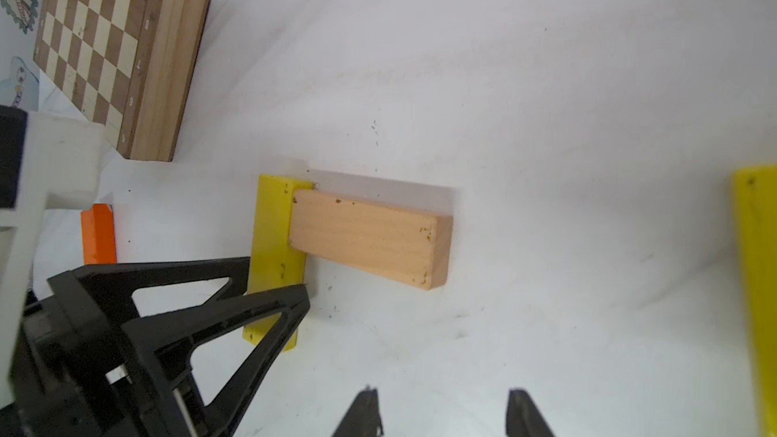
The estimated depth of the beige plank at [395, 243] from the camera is 6.5 in.
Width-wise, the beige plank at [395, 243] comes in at 1.1 in.
